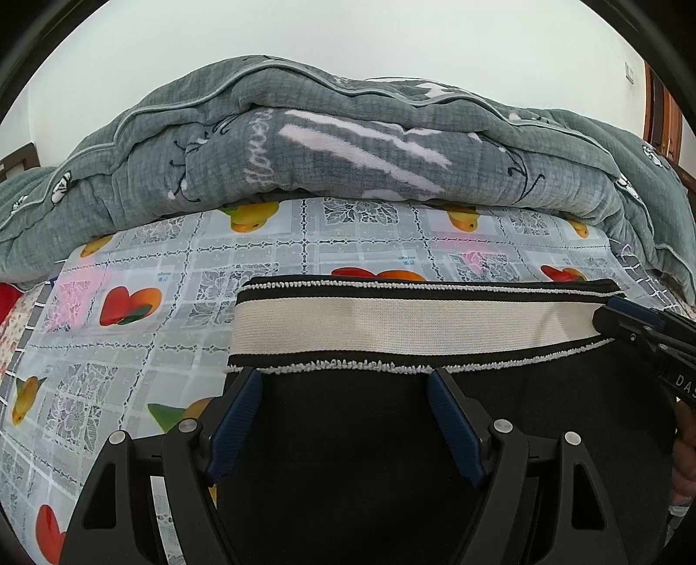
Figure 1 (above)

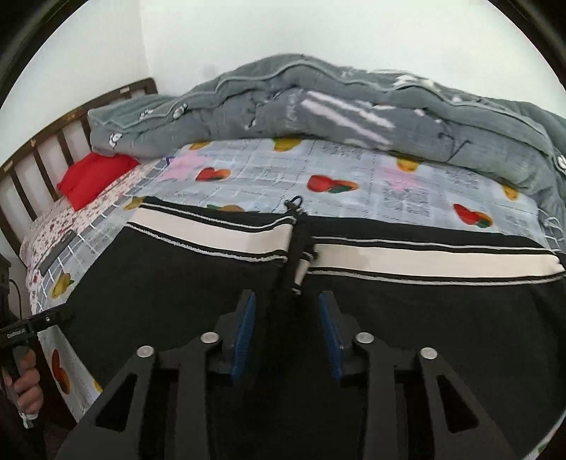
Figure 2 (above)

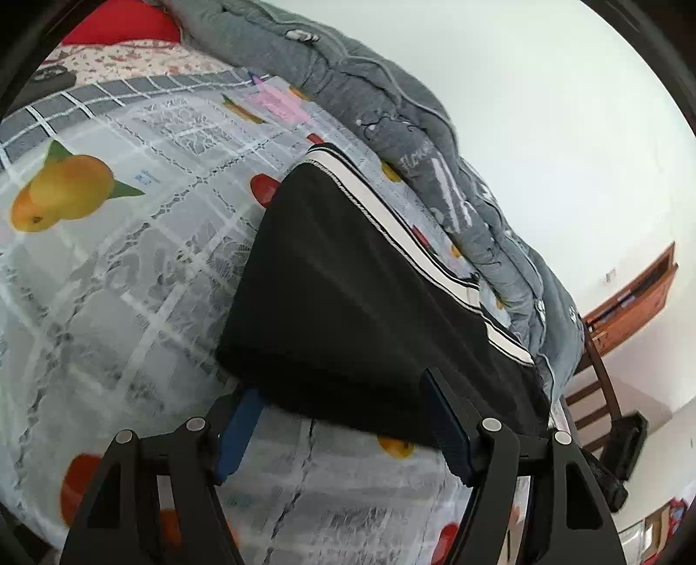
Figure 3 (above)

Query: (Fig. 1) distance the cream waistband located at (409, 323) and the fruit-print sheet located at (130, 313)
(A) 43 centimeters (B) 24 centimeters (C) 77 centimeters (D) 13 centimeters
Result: B
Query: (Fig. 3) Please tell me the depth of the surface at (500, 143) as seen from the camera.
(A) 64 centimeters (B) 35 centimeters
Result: A
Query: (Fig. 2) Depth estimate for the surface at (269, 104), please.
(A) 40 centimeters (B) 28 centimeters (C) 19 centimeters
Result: A
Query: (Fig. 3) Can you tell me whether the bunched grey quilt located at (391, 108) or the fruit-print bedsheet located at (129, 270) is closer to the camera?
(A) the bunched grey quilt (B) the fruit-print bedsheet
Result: B
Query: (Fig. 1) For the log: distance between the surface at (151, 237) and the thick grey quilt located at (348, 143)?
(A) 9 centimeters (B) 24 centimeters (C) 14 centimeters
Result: B
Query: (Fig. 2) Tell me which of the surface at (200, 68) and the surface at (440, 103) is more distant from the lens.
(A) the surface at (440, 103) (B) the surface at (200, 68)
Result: B
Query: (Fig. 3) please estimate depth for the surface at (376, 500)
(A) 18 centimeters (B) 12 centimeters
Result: B
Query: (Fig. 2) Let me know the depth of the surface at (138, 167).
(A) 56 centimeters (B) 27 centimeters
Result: A
